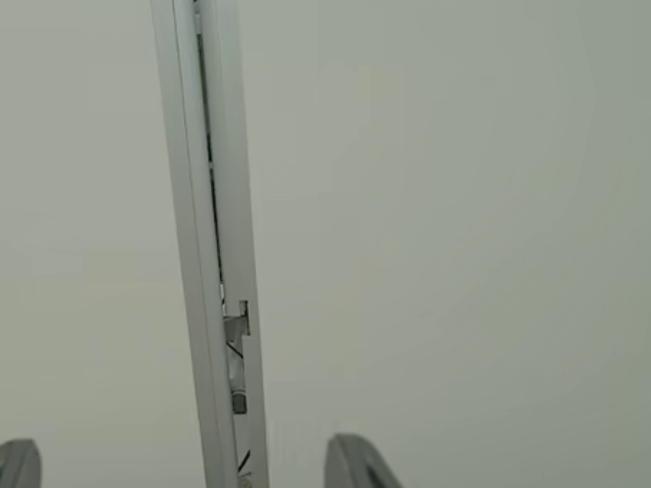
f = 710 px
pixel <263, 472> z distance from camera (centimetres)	70.9
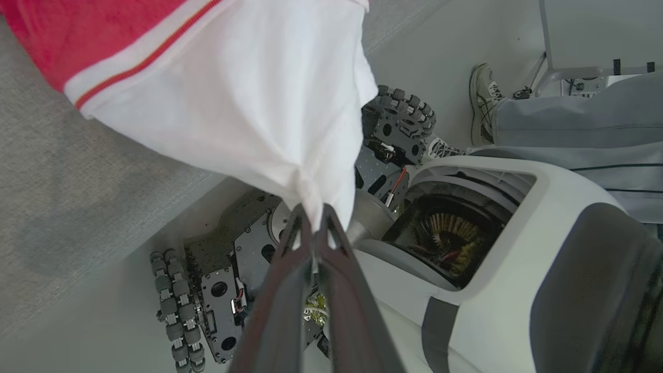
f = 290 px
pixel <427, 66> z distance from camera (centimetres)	81.7
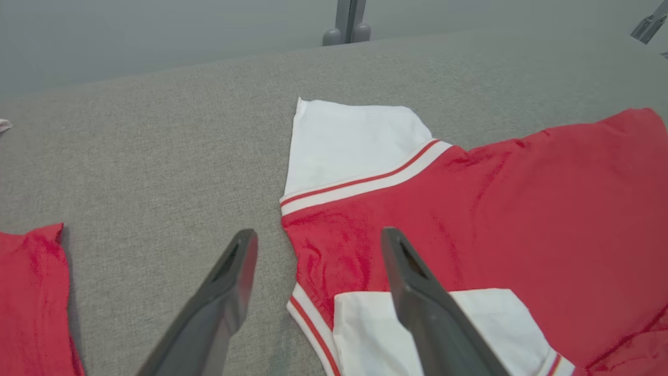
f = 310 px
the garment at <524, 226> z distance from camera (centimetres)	24.8
